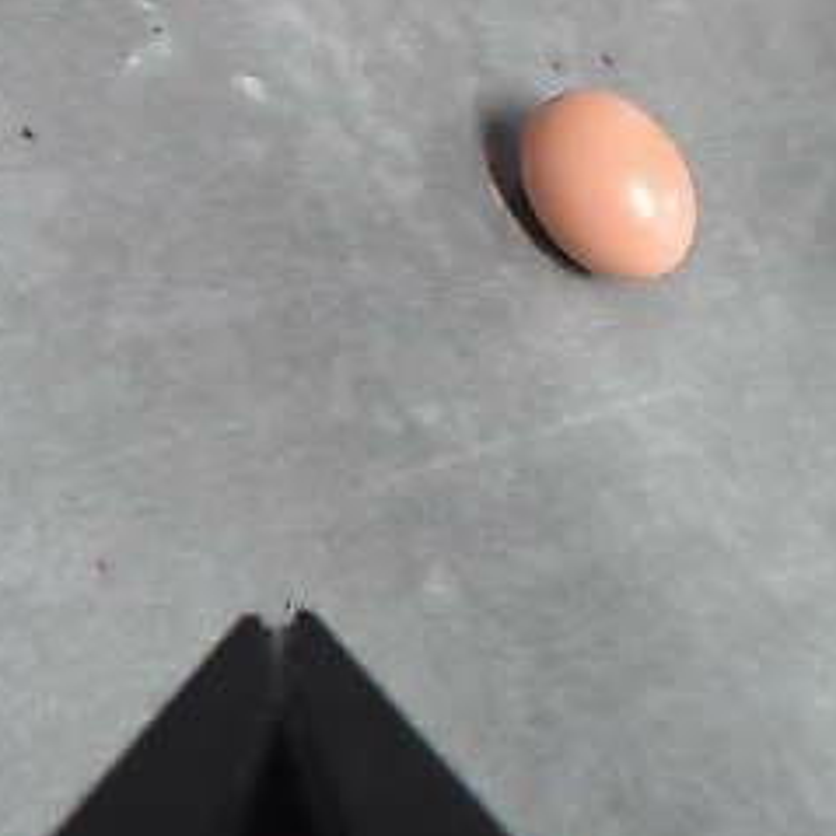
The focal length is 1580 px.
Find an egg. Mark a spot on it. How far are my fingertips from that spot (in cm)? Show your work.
Where the fingertips would meet: at (294, 656), depth ≈ 12.3 cm
Egg: at (606, 176), depth ≈ 45.0 cm
Ahead = object depth - fingertip depth = 45.0 - 12.3 = 32.7 cm
Right of the fingertips ≈ 9.1 cm
Down from the fingertips ≈ -5.8 cm
Straight-line distance = √(ahead² + right² + down²) = √(32.7² + 9.1² + (-5.8)²) = 34.4 cm
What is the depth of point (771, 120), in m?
0.552
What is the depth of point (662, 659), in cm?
41.1
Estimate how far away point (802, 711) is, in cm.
42.6
